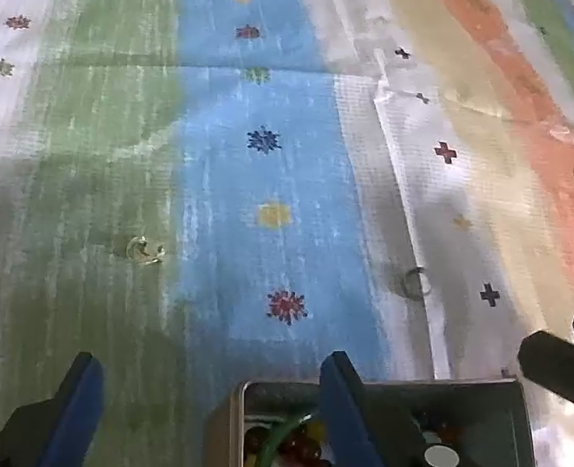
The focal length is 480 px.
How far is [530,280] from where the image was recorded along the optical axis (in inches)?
12.79

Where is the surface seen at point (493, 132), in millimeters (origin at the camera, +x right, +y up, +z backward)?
(186, 89, -394)

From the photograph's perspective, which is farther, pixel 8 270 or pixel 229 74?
pixel 229 74

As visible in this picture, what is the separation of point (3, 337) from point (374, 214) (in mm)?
230

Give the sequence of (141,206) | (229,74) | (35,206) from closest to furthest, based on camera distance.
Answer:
(35,206), (141,206), (229,74)

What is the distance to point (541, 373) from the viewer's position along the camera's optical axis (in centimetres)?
14.6

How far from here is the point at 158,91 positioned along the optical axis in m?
0.311

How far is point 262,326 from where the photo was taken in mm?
249

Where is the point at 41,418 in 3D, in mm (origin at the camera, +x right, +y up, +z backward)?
(-48, -38, -82)

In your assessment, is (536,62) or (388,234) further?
(536,62)

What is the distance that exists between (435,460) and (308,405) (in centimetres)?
13.2

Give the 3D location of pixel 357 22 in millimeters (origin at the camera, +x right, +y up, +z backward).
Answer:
(72, 197, -418)

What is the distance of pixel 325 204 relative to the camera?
11.89 inches

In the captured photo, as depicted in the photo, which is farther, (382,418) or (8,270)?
(8,270)

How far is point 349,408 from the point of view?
9.8 centimetres

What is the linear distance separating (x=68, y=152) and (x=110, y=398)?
5.93 inches

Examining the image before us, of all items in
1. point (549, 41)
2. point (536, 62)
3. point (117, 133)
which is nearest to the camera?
point (117, 133)

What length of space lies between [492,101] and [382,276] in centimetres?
24.7

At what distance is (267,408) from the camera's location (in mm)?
204

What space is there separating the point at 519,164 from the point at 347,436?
0.362 m

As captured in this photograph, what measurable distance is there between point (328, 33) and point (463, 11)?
0.248m

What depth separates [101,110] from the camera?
11.42 inches

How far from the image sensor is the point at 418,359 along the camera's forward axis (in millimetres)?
268
